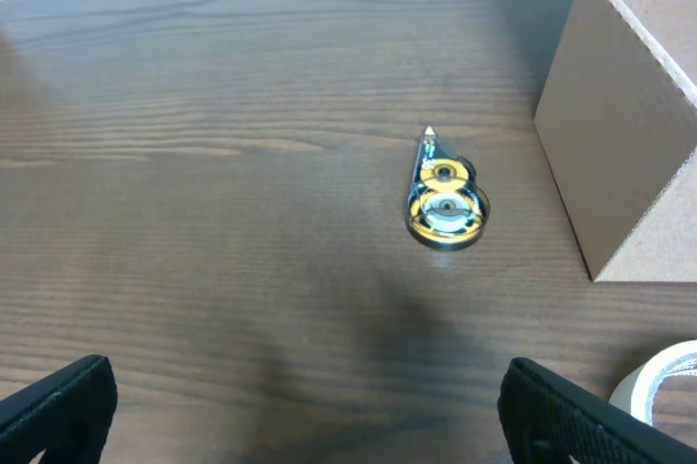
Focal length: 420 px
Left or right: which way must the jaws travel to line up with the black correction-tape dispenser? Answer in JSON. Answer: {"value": "right"}
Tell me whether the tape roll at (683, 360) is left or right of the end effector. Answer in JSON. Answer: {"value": "right"}
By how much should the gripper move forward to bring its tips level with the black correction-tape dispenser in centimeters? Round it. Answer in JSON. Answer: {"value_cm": 16}
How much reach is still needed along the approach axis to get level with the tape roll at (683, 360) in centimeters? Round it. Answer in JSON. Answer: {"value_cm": 6}
